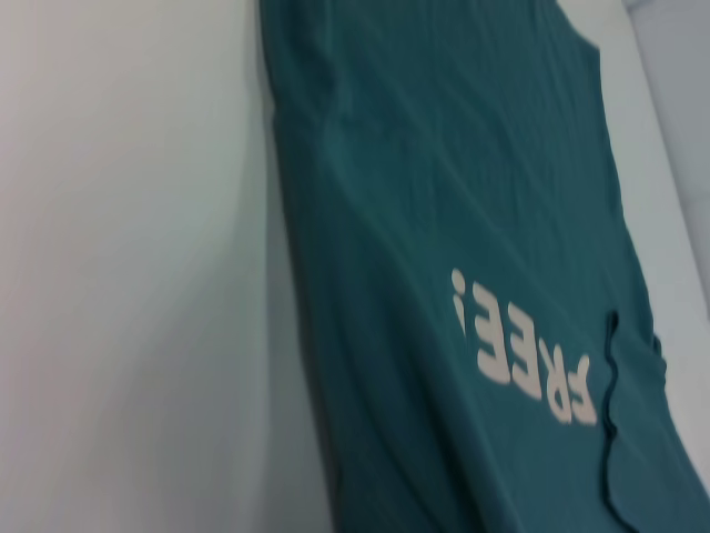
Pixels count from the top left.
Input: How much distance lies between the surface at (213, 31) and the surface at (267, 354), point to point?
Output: Looks like 5.0 inches.
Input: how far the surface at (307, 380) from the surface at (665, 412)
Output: 17.2 inches or so.
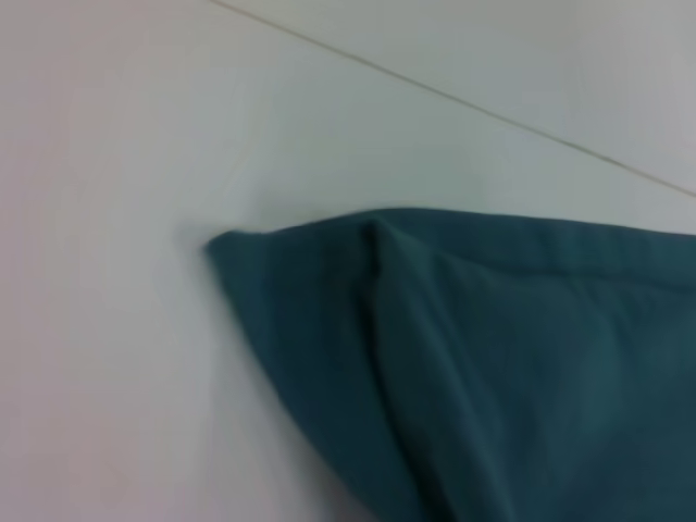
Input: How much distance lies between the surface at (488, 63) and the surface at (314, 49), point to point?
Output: Looks like 4.6 inches.
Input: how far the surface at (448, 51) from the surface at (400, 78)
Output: 1.9 inches or so.
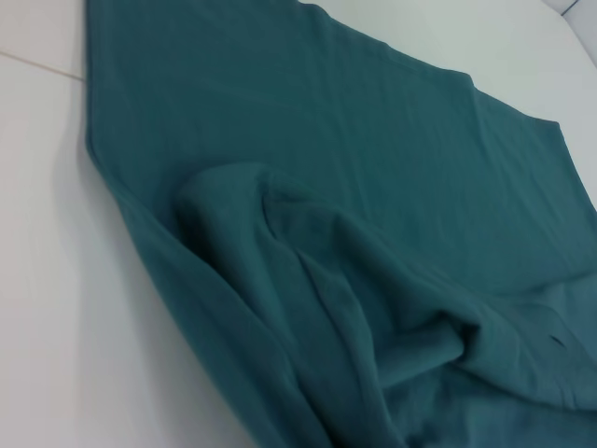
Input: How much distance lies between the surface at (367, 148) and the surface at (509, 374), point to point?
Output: Looks like 6.9 inches.
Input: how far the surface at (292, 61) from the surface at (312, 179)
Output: 4.4 inches or so.
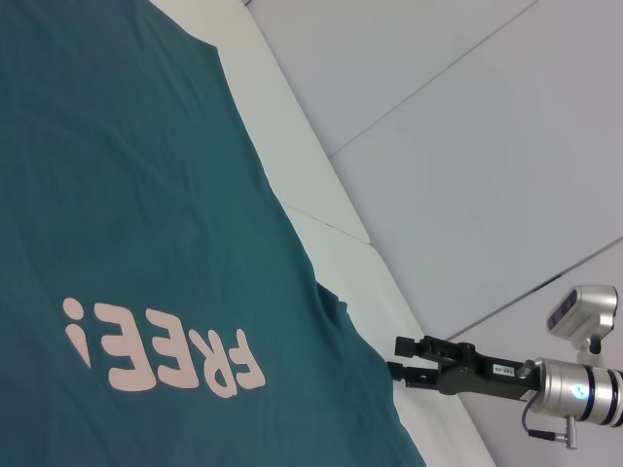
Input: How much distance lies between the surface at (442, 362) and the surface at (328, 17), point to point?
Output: Looks like 26.2 inches.
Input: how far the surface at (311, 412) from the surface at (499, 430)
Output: 17.6 inches or so.
